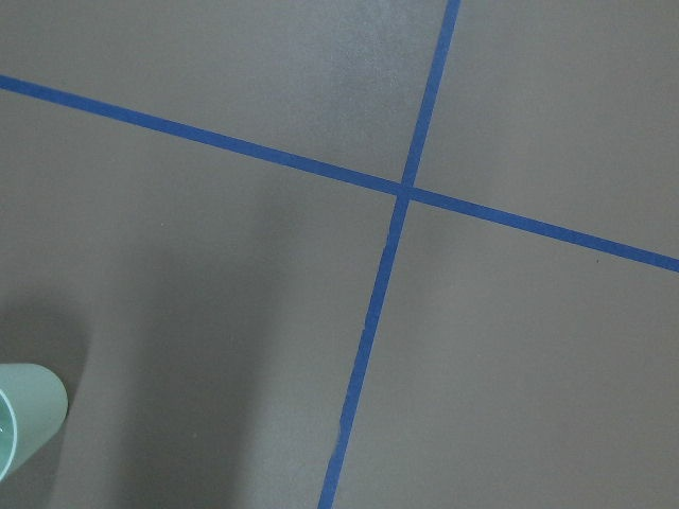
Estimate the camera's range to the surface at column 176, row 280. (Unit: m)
0.360 metres

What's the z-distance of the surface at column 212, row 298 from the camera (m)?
0.361 metres

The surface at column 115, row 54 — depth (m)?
0.368 metres

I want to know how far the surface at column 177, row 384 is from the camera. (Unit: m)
0.355 metres

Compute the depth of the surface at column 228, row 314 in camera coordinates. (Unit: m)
0.361 metres

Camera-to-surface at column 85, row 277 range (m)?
0.355 metres

